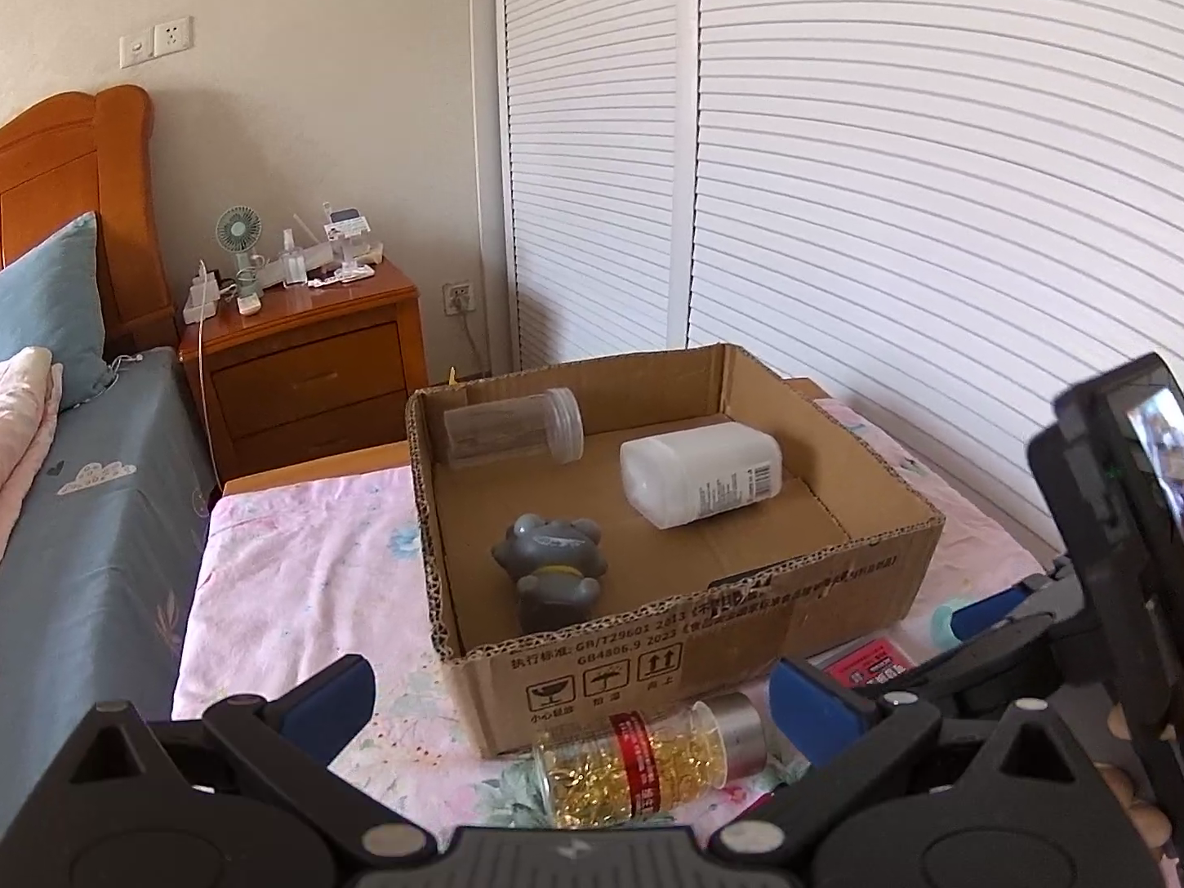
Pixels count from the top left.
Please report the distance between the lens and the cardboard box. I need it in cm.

23.7cm from the camera.

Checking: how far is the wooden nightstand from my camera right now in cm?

Roughly 106.5cm.

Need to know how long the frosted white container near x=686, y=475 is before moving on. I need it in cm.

Around 9.8cm long.

